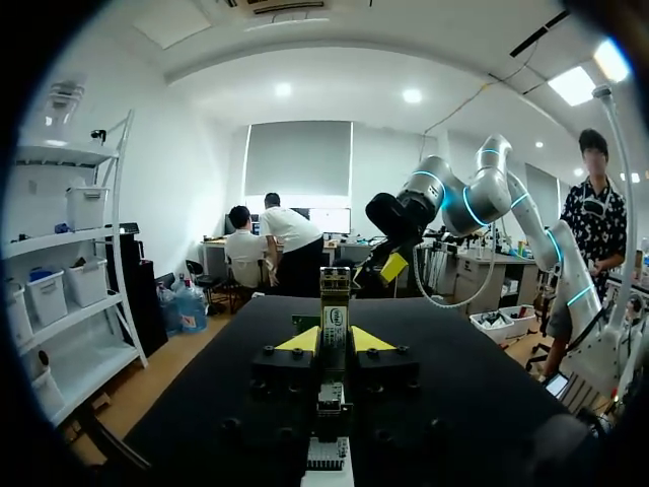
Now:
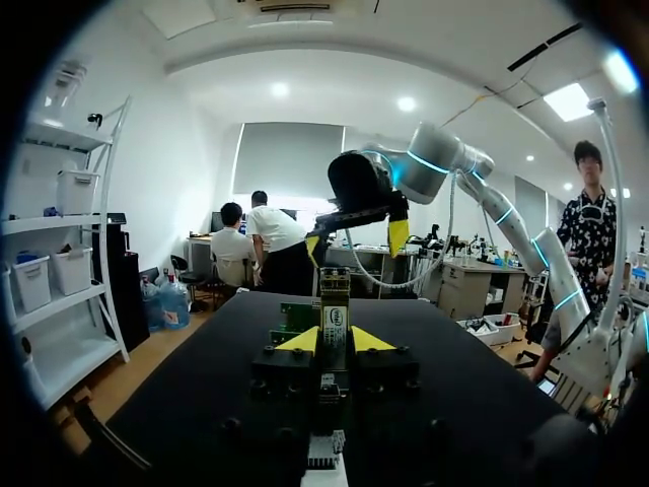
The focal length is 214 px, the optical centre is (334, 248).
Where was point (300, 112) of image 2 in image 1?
[306, 110]
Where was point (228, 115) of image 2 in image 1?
[233, 118]
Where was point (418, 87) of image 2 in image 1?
[422, 79]
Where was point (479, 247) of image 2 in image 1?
[492, 237]
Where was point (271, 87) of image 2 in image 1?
[274, 88]
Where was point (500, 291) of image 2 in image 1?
[515, 283]
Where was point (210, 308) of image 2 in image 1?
[227, 310]
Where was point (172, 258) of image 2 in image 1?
[188, 263]
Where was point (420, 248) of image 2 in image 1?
[434, 241]
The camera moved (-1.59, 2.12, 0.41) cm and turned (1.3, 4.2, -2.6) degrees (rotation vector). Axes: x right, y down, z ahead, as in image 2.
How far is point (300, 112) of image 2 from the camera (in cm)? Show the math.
Same point in image 1: (306, 110)
Lens distortion: too large to triangulate
Depth by eye: about 256.3 cm
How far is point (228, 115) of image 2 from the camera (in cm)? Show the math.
Same point in image 1: (233, 118)
Lens distortion: too large to triangulate
Depth by eye: about 248.3 cm
